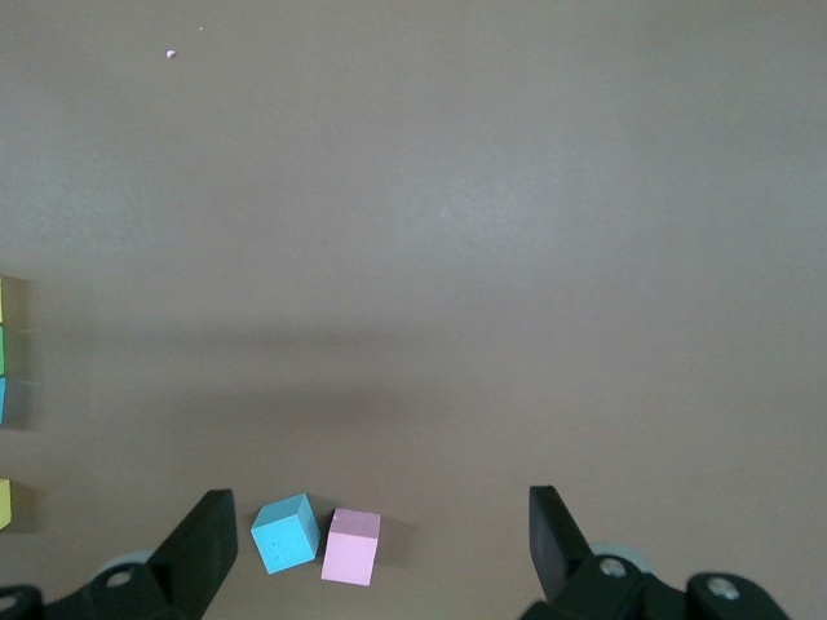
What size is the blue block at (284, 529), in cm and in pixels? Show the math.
Actual size ≈ 7.6 cm
Edges: (276, 503), (296, 564)
Apparent size = √((296 - 276)² + (564 - 503)²) = 64 px
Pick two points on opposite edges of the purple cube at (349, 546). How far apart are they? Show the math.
Actual size ≈ 5.9 cm
Edges: (327, 542), (375, 551)
Apparent size = √((375 - 327)² + (551 - 542)²) = 49 px
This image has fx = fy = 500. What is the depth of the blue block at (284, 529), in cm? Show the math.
Distance = focal length × actual size / apparent size = 500 × 7.6 / 64 = 59.4 cm
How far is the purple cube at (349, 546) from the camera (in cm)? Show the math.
Distance = focal length × actual size / apparent size = 500 × 5.9 / 49 = 60.2 cm
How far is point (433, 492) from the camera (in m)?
0.646
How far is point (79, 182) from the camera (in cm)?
59.5
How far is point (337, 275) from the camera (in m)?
0.613
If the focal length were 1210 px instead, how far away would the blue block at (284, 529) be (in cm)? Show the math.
Distance = focal length × actual size / apparent size = 1210 × 7.6 / 64 = 143.7 cm
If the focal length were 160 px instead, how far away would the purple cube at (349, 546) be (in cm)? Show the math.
Distance = focal length × actual size / apparent size = 160 × 5.9 / 49 = 19.3 cm
